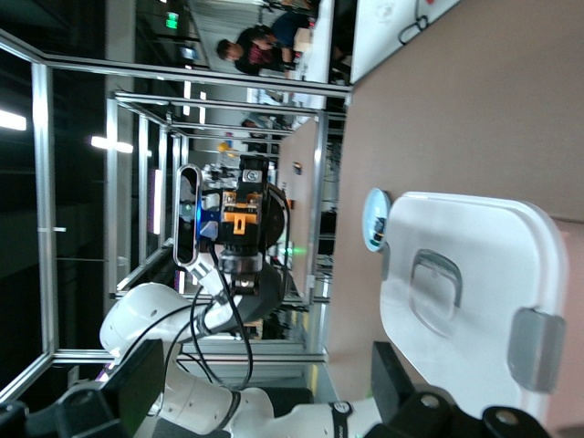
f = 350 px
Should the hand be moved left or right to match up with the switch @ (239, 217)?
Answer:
My answer: left.
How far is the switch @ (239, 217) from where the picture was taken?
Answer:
Close to 35.9 cm.
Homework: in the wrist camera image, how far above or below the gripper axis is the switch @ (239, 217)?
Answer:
That's 4.0 cm up, gripper frame.
